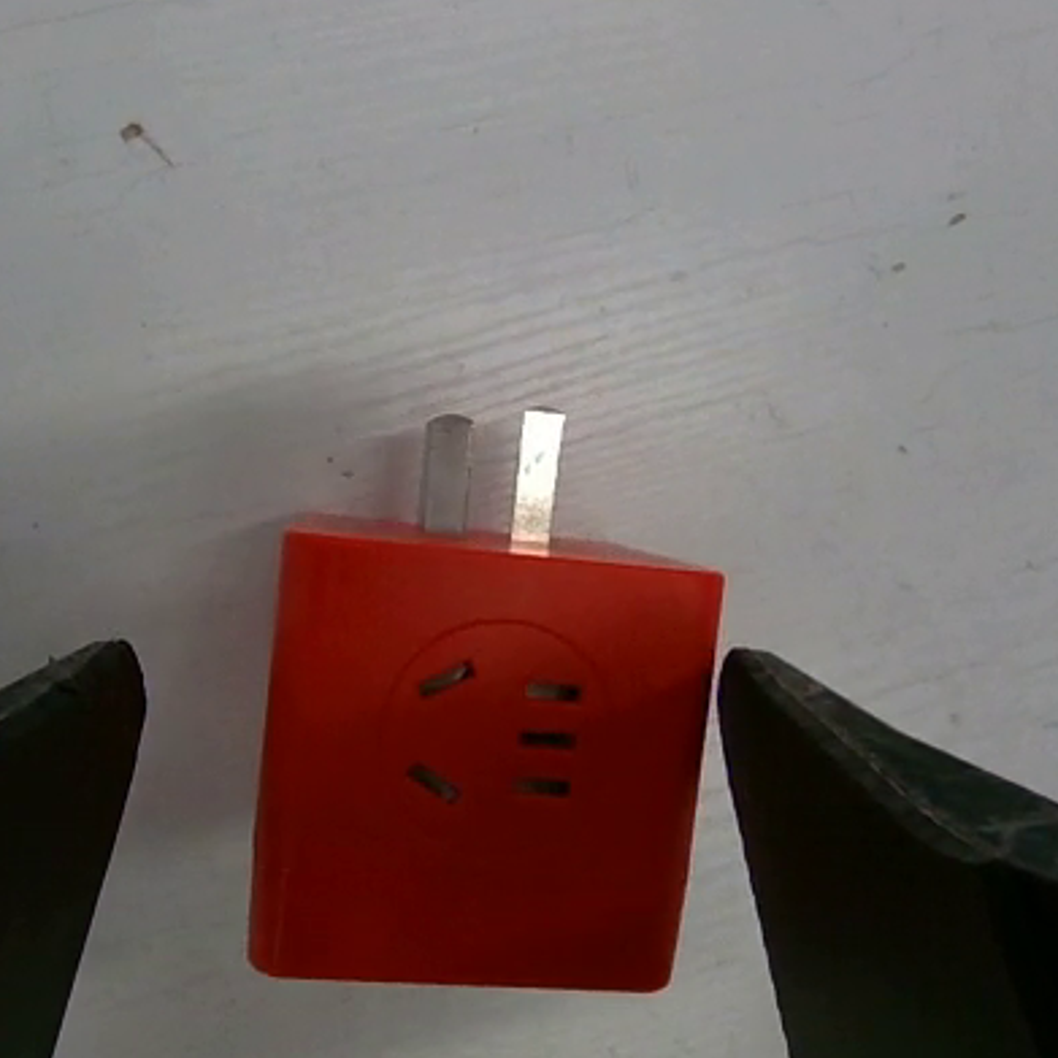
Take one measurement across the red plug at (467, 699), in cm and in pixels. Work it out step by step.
Physical span ≈ 5.7 cm
Endpoints: (275, 681), (703, 722)
Apparent span = sqrt((703 - 275)^2 + (722 - 681)^2) = 430 px
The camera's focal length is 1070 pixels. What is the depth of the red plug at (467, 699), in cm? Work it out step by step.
Depth = focal length * physical span / apparent span = 1070 * 5.7 / 430 = 14.2 cm
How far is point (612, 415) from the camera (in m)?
0.198
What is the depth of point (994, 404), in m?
0.208
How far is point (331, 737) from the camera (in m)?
0.136
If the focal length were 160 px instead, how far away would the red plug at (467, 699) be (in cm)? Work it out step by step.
Depth = focal length * physical span / apparent span = 160 * 5.7 / 430 = 2.1 cm
